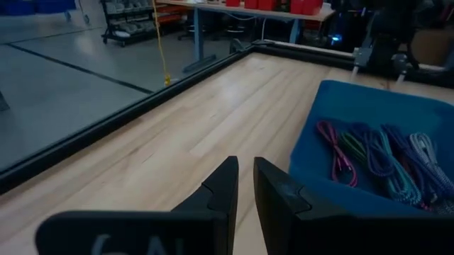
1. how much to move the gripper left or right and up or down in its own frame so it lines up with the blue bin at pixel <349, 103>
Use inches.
right 7.5 in, down 1.3 in
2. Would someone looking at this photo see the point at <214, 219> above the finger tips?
no
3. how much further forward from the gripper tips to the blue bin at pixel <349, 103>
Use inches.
about 10.9 in
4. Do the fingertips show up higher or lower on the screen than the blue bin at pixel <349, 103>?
lower
